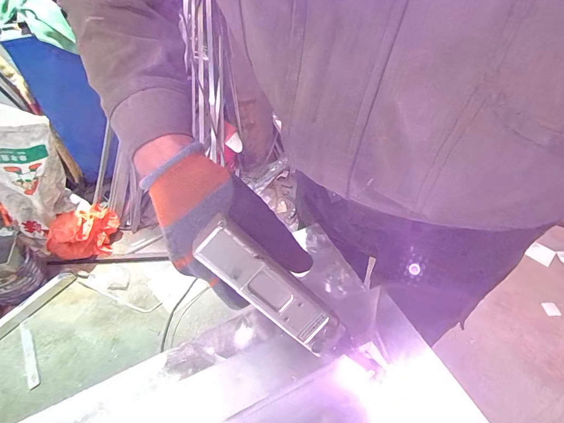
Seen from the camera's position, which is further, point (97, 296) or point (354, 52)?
point (97, 296)

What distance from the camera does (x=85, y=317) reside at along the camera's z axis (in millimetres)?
1225

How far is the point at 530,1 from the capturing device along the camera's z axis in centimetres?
11.8

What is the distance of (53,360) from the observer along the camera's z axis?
44.93 inches

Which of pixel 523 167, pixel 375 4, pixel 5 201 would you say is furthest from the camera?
pixel 5 201

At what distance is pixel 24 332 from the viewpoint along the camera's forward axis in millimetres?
1206

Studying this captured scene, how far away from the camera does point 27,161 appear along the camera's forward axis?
41.23 inches

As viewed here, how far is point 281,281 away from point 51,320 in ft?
4.553

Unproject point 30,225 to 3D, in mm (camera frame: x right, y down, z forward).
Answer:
(-1130, 63, 1419)

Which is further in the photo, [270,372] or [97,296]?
[97,296]

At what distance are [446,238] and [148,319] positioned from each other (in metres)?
1.097

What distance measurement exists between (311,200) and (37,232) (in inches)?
57.63

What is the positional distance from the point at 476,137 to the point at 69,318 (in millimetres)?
1476

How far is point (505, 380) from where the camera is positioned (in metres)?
1.054

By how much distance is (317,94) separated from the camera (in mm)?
218

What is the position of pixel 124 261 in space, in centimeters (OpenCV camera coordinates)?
(-66.5, 21.3, 134.7)

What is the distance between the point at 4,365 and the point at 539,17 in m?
1.635

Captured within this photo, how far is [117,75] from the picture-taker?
0.272 m

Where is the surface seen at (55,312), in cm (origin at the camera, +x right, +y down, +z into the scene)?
(-89.1, 39.8, 124.7)

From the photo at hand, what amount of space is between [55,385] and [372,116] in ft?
4.534

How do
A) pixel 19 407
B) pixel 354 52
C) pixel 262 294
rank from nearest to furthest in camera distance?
pixel 354 52 < pixel 262 294 < pixel 19 407

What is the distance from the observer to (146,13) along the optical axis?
274 millimetres

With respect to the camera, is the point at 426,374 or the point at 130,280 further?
the point at 130,280
